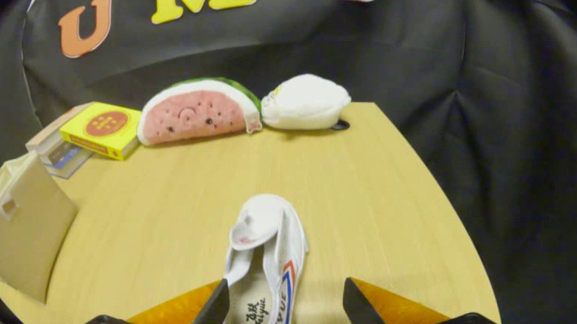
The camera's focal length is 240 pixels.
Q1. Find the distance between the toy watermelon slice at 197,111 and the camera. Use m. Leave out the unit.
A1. 0.471

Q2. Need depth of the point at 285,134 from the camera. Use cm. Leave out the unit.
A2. 52.2

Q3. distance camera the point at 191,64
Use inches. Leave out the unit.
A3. 26.5

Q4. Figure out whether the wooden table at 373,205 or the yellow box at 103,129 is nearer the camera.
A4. wooden table

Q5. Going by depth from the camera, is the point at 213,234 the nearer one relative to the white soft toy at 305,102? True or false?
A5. true

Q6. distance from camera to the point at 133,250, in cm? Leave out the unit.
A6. 26.4

